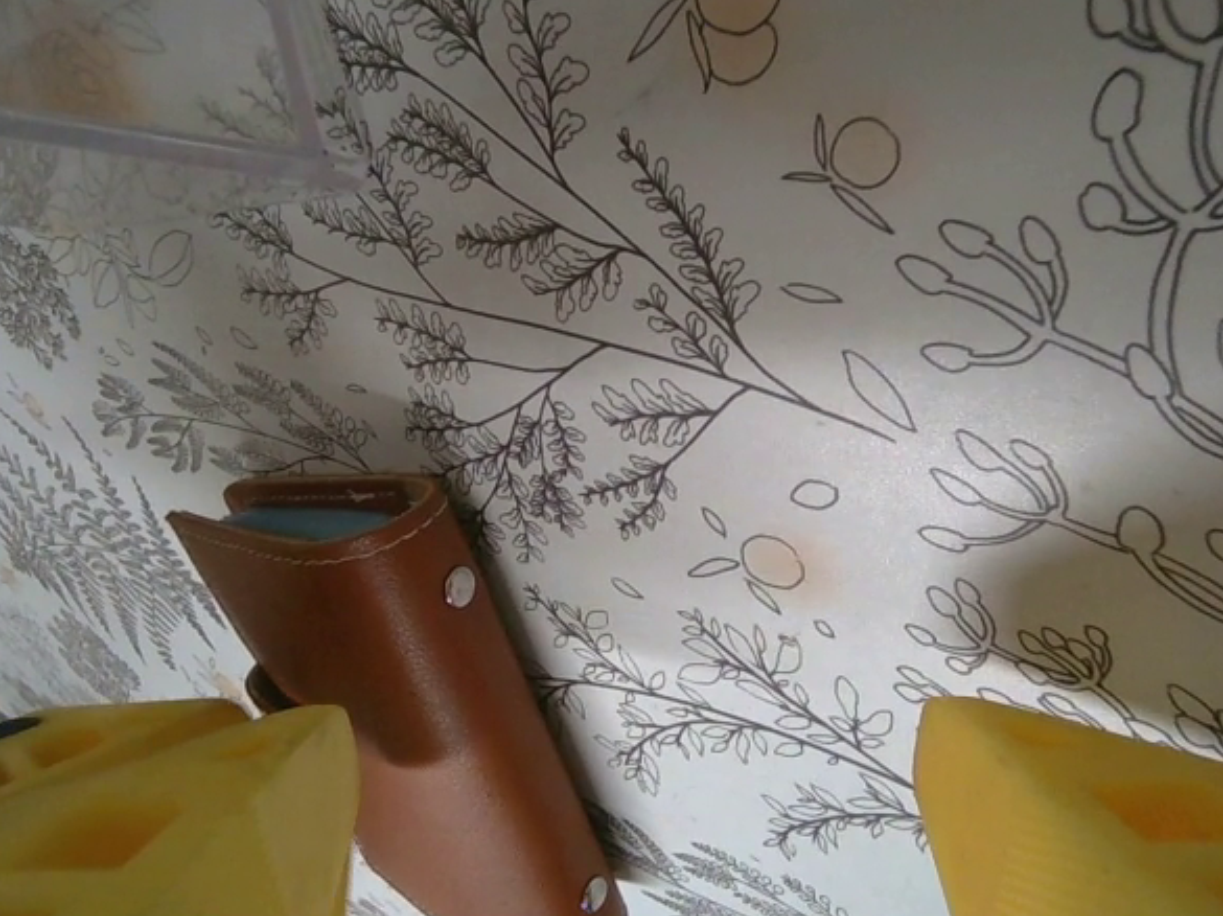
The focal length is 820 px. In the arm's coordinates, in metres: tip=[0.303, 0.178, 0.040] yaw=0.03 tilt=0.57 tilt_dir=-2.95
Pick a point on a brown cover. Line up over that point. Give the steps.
Brown cover: at (475, 827)
Where the gripper would land: (747, 588)
Error right in the image: about -0.040 m
Error up in the image: about -0.058 m
Image right, in the arm's axes = (cos(yaw), sin(yaw)) = (cos(0.03), sin(0.03)) = (1.000, 0.030)
Image up, in the arm's axes = (-sin(yaw), cos(yaw)) = (-0.030, 1.000)
Move = error right * image right + error up * image up = -0.040 * (1.000, 0.030) + (-0.058) * (-0.030, 1.000) = (-0.038, -0.059) m
Target = tip + move = (0.303, 0.178) + (-0.038, -0.059) = (0.265, 0.119) m
Distance to move = sqrt((-0.038)^2 + (-0.059)^2) = 0.070 m
Lined up before the move (within 0.02 m)? 0.070 >= 0.02, so no
